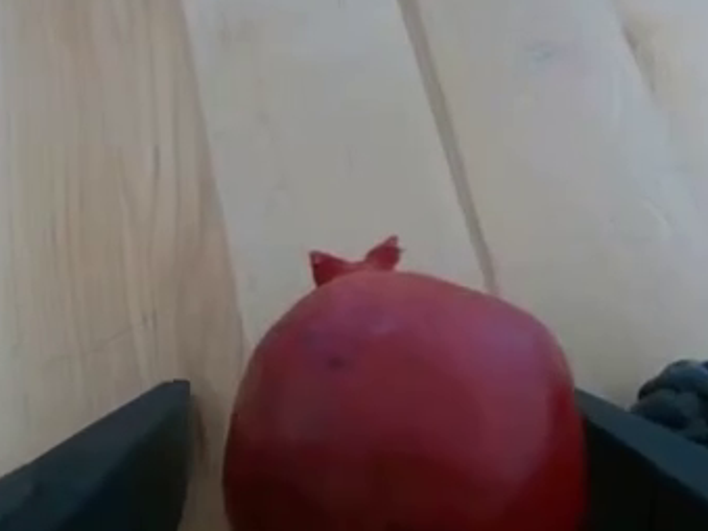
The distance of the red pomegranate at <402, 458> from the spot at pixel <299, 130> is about 8 cm.
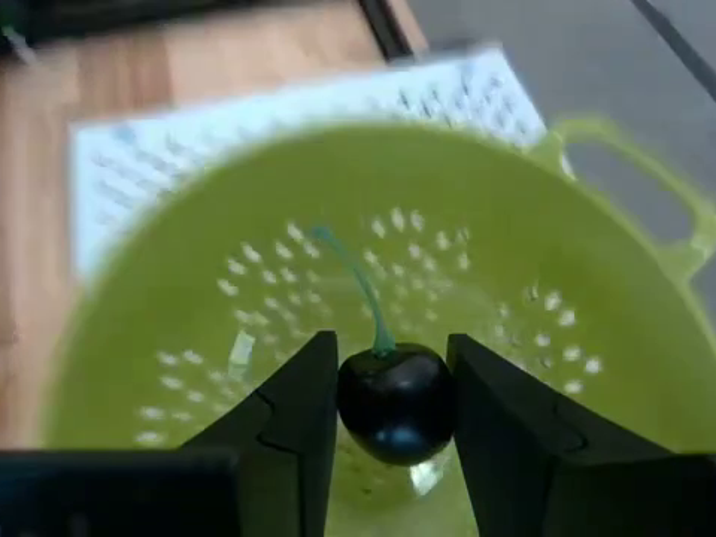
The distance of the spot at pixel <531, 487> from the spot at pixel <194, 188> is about 10 cm.
